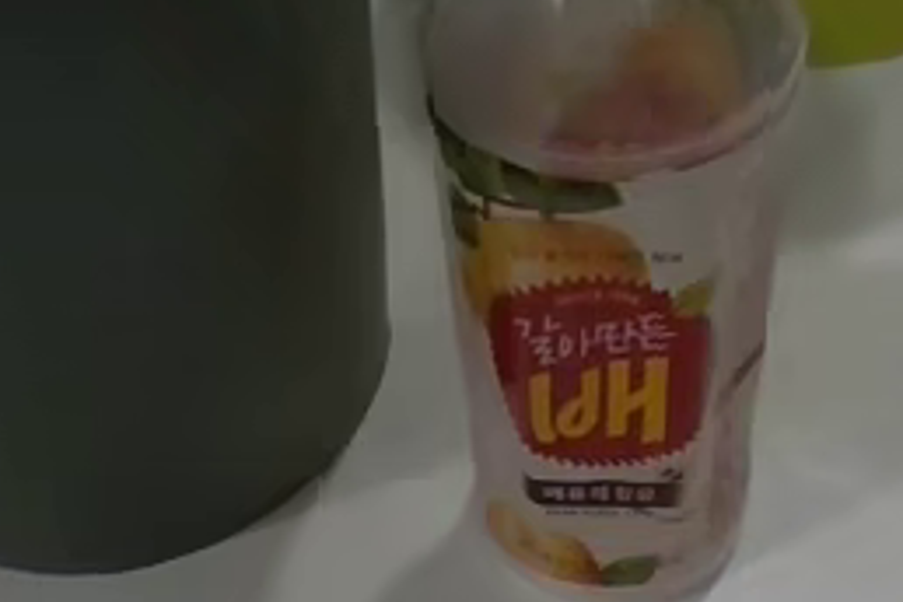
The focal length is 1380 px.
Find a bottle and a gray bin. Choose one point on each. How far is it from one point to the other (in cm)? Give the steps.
Bottle: pixel (607, 152), depth ~ 21.8 cm
Gray bin: pixel (1, 47), depth ~ 21.9 cm
Gap in the image plane ~ 9.8 cm
Depth gap = 21.9 - 21.8 = 0.1 cm
Distance = sqrt(gap in the image plane**2 + depth gap**2) = sqrt(9.8**2 + 0.1**2) = 9.8 cm
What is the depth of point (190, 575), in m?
0.355
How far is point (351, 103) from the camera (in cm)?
30.1
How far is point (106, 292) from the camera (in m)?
0.273
